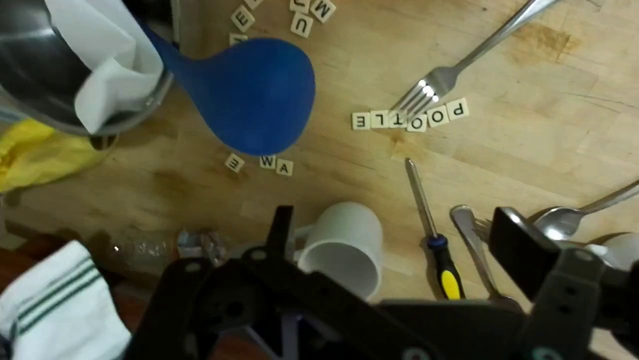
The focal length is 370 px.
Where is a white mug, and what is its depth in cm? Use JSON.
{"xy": [340, 254], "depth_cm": 40.8}
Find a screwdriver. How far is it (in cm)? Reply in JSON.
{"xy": [449, 280], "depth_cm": 42.4}
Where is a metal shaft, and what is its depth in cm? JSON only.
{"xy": [411, 169], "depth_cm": 39.9}
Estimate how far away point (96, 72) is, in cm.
25.0
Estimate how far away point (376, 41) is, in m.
0.35
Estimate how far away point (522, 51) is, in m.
0.33
